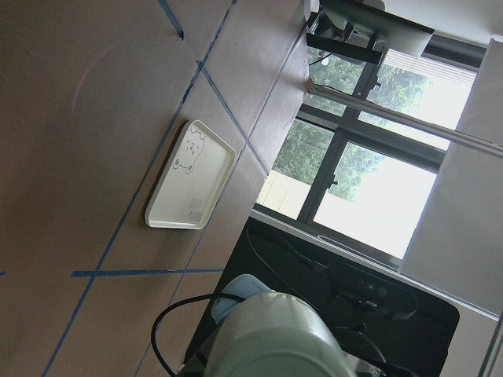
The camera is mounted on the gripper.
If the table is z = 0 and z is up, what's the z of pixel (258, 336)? 31.4 centimeters
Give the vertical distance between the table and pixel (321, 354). 33.7 centimeters
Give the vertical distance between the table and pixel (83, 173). 0.0 centimeters
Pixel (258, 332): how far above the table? 31.3 centimeters
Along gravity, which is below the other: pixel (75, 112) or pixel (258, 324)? Pixel (75, 112)
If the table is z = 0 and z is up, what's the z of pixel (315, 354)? 33.5 centimeters
